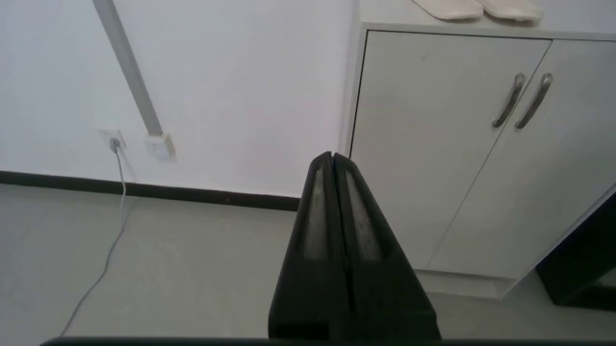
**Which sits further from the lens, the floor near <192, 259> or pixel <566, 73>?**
The floor near <192, 259> sits farther back.

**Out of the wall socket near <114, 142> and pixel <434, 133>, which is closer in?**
pixel <434, 133>

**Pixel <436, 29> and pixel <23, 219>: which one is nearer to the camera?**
That would be pixel <436, 29>.

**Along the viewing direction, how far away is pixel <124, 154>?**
It's 89.5 cm away.

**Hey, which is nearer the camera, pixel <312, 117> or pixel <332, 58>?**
Pixel <332, 58> is nearer.

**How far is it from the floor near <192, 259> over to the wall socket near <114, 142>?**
~38.8 cm

